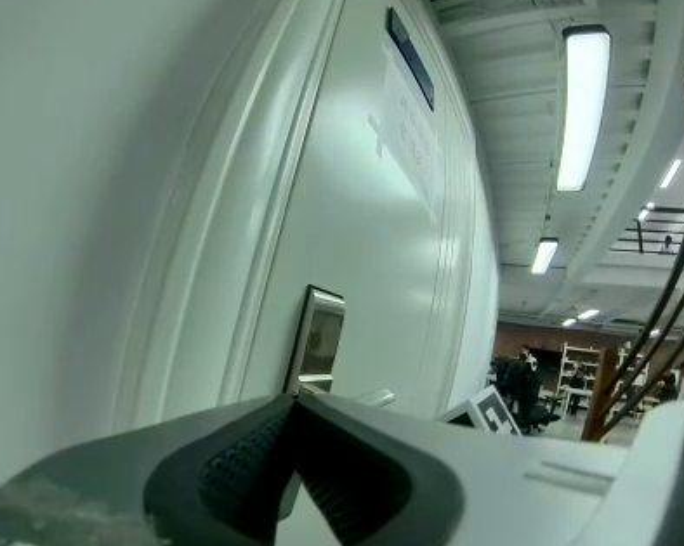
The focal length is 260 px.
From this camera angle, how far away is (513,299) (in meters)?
4.18

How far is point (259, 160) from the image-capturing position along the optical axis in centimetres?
20.9

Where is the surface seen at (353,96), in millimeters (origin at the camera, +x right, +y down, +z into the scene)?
(26, -257, 341)

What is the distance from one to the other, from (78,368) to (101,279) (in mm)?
60

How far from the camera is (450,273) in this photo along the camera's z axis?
820 millimetres

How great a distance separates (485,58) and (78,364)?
1734 mm

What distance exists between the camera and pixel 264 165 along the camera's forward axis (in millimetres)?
216

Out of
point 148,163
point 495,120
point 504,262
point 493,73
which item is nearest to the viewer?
point 148,163

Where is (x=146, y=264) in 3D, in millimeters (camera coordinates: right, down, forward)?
(-128, -5, 142)

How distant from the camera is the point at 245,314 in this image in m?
0.22

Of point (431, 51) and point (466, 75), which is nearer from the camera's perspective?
point (431, 51)

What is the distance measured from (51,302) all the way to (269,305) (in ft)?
0.59

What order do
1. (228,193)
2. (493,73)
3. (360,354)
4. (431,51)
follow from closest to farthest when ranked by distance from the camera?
(228,193), (360,354), (431,51), (493,73)

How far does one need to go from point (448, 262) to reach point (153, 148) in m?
0.79

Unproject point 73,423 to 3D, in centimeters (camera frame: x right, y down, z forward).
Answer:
(-16.6, 10.5, 10.2)

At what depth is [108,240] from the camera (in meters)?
0.12

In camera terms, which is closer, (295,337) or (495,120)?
(295,337)

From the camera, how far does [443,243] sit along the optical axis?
73.0 cm

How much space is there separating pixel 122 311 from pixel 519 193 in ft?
8.31

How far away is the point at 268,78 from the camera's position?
0.20 metres

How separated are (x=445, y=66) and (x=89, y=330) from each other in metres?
1.17

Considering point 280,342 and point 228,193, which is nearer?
point 228,193

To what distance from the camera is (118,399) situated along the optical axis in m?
0.13
